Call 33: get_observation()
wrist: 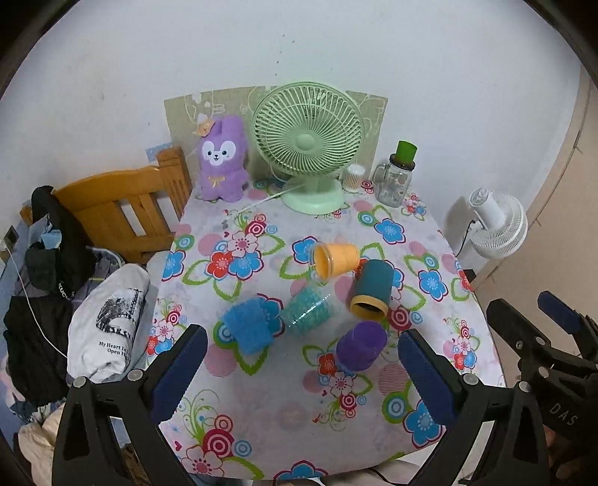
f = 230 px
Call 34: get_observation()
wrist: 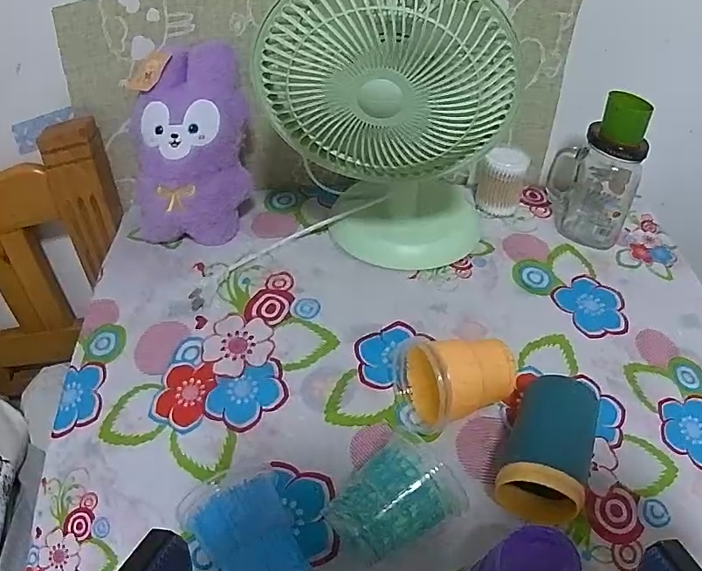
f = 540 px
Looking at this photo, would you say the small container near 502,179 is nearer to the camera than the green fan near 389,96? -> no
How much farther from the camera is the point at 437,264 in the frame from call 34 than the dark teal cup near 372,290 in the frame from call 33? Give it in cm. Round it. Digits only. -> 20
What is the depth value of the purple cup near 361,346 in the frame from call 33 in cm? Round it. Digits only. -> 29
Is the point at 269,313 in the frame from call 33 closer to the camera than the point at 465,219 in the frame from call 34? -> yes
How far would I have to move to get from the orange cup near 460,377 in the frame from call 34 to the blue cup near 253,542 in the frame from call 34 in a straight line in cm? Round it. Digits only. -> 19
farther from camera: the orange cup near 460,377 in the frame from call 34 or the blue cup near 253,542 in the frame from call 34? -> orange cup
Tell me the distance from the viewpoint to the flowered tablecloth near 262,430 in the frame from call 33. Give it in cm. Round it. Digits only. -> 28
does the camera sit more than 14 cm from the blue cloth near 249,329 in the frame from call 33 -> yes
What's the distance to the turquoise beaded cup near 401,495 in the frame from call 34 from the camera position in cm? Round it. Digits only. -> 32
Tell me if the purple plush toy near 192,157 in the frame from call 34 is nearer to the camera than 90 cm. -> yes
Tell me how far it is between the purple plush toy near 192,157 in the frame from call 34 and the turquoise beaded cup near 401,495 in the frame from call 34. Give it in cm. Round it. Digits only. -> 41
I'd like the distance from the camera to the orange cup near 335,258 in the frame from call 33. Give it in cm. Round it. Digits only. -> 41
